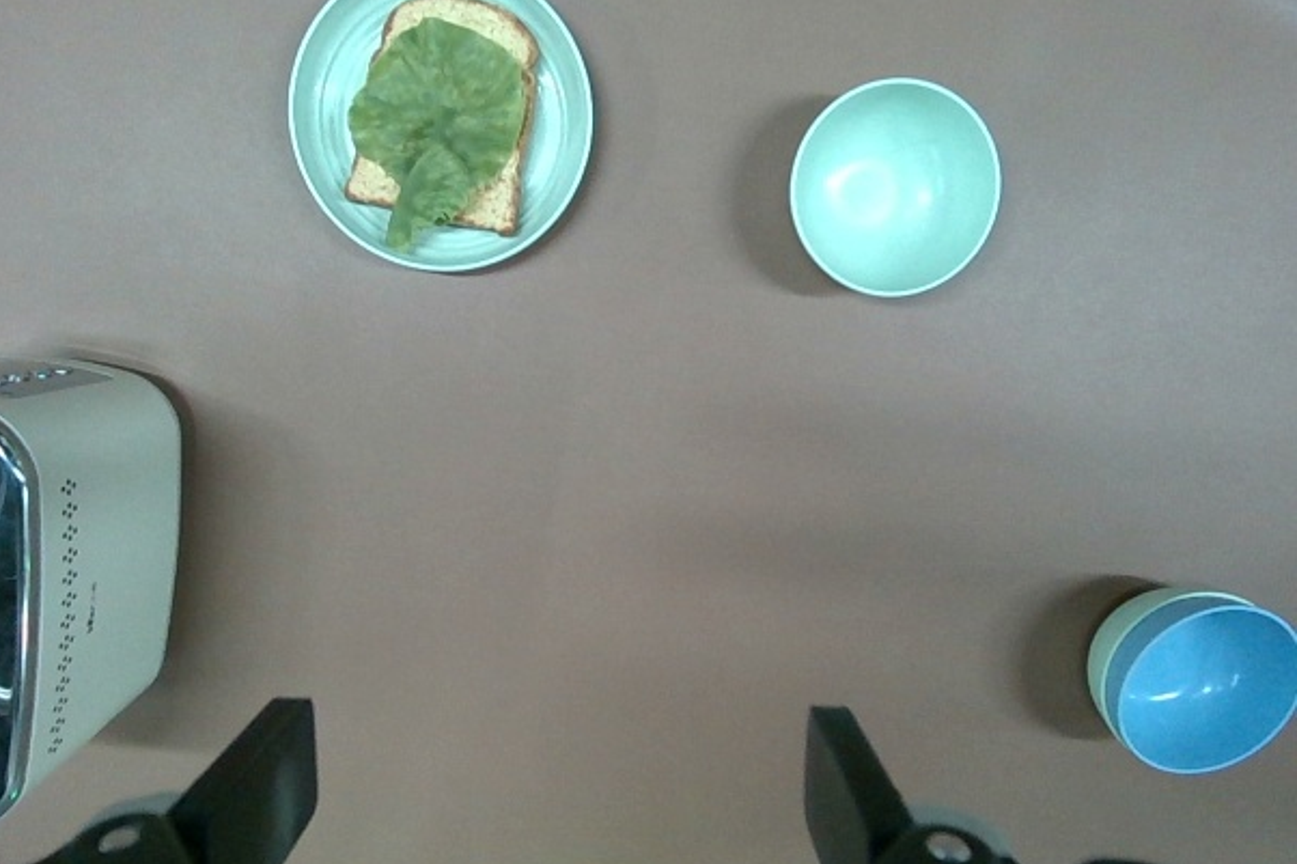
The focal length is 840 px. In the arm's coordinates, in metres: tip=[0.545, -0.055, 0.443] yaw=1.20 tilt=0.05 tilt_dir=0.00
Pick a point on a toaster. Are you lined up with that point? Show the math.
Toaster: pixel (50, 457)
Where the gripper would land: (589, 438)
Gap right in the picture ≈ -0.289 m
Gap up in the picture ≈ 0.017 m (measured in the arm's xy plane; from this camera angle, the point appears below the landing spot)
Picture right, in the arm's axes = (cos(yaw), sin(yaw)) = (cos(1.20), sin(1.20)) = (0.362, 0.932)
Picture up, in the arm's axes = (-sin(yaw), cos(yaw)) = (-0.932, 0.362)
Move = gap right × picture right + gap up × picture up = -0.289 × (0.362, 0.932) + 0.017 × (-0.932, 0.362) = (-0.120, -0.263) m
Target = tip + move = (0.545, -0.055) + (-0.120, -0.263) = (0.425, -0.318) m
Length of the move = √((-0.120)² + (-0.263)²) = 0.289 m
Lined up (within 0.02 m)? 0.289 ≥ 0.02, so no
